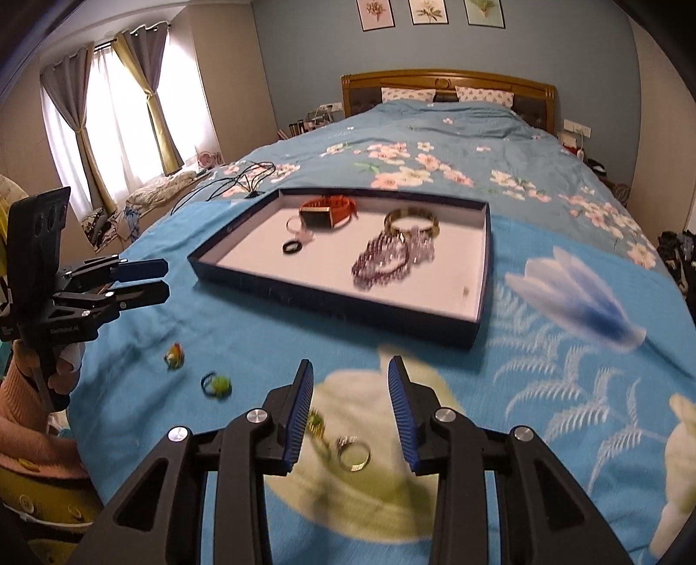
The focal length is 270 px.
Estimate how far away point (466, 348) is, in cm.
16.8
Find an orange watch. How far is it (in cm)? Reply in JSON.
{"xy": [322, 212], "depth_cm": 29.9}
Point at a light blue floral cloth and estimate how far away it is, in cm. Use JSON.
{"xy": [530, 367], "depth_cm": 14.9}
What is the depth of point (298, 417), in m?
0.089
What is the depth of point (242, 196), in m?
0.775
